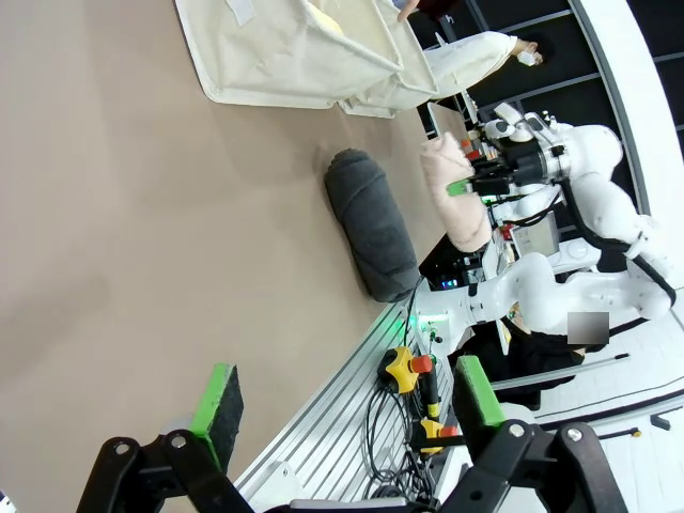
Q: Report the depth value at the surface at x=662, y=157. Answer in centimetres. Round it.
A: The depth is 300 centimetres.
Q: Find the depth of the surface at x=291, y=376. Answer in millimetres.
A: 362 millimetres from the camera.
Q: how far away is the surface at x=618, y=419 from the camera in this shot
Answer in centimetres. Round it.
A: It's 55 centimetres away.
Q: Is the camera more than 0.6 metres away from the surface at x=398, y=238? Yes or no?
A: No
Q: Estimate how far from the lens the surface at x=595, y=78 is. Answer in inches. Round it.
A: 127 inches from the camera.
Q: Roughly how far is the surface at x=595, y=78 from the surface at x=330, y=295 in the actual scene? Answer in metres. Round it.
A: Straight line: 4.41 metres.
